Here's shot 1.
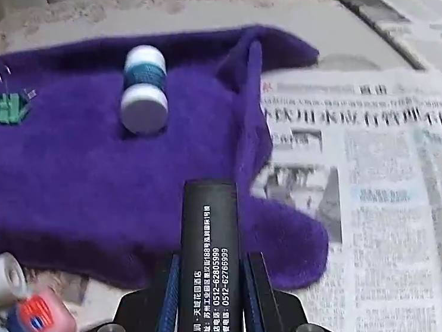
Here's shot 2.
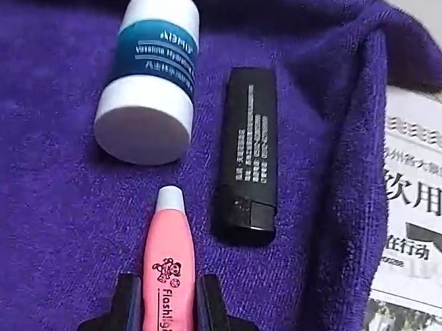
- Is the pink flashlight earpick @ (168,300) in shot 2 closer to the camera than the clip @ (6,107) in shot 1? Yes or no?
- Yes.
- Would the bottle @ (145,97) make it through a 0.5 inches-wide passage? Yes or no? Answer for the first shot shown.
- No.
